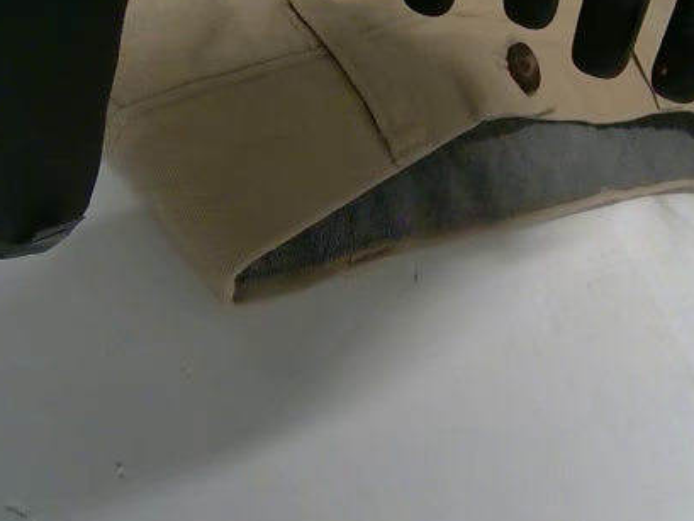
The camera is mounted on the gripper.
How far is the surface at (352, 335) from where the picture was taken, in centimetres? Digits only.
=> 16.5
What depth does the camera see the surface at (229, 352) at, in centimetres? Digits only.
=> 14.8
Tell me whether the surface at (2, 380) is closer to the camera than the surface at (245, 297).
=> Yes
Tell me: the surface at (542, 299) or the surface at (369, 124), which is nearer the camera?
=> surface at (369, 124)
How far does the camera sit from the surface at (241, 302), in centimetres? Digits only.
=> 15.3
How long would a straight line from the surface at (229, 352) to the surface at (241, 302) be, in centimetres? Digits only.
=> 1.2
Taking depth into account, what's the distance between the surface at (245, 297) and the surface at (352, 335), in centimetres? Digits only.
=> 2.8
